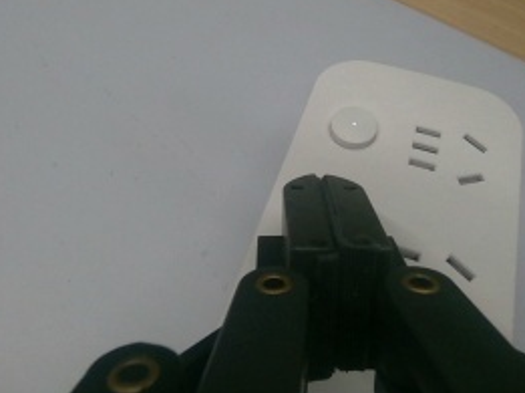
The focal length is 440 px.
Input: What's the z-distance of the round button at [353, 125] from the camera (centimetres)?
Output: 13.2
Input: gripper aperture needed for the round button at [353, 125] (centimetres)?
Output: 1.4
